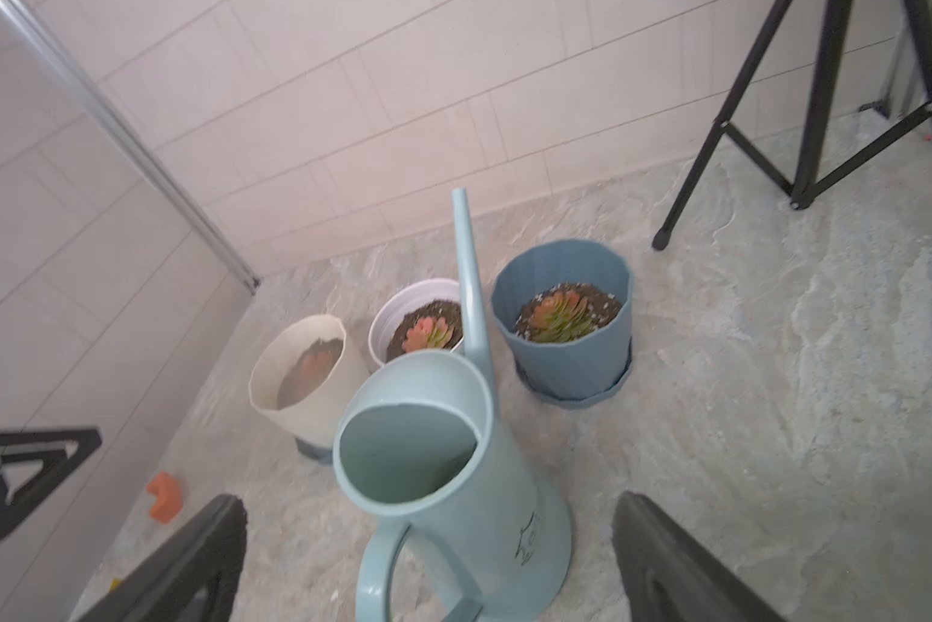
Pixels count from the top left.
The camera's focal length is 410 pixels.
In the tool frame, the up-or-down offset from the tool line to the pale blue watering can is 5.8 in down.
To grasp the pale blue watering can, the jaws have to slide right.
To reach the blue pot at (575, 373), the hand has to go right.
